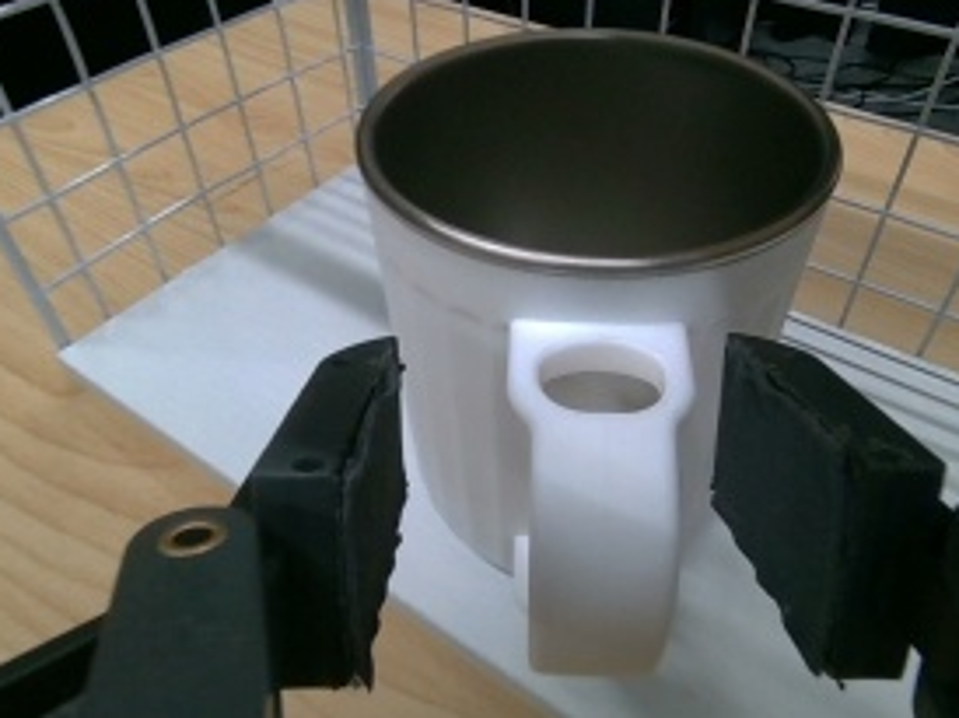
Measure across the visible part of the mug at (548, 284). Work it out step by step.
True size ≈ 12.5 cm
Endpoints: (456, 535), (640, 35)
Size in the image = √((640 − 456)² + (535 − 35)²) = 533 px
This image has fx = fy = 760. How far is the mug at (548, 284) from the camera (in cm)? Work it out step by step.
Distance = focal length × true size ÷ size in the image = 760 × 12.5 ÷ 533 = 17.8 cm
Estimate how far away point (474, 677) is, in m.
0.18
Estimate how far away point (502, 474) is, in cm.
15.4
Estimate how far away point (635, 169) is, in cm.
17.7
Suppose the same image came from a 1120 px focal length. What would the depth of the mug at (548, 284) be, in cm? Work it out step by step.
Distance = focal length × true size ÷ size in the image = 1120 × 12.5 ÷ 533 = 26.3 cm
